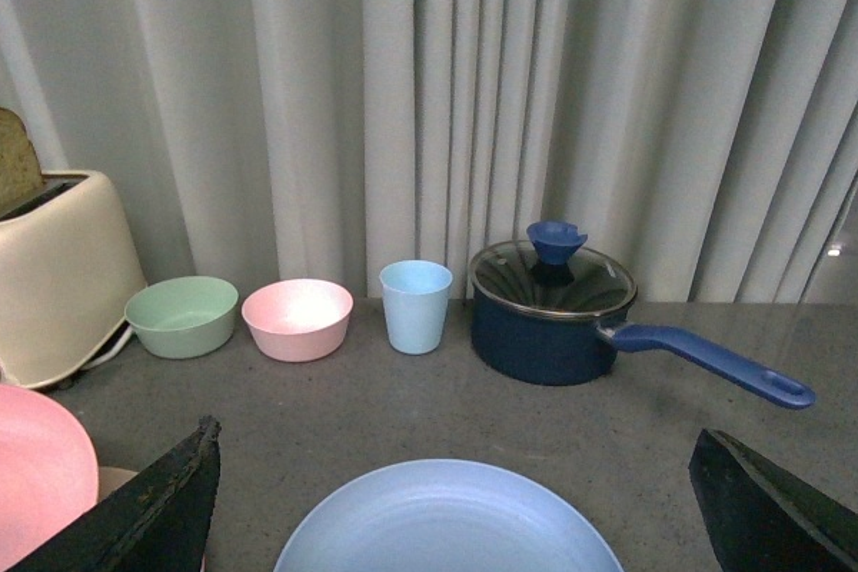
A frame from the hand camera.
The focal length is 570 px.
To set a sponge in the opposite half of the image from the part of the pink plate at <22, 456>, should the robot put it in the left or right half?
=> Right.
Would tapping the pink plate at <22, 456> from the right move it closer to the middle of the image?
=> No.
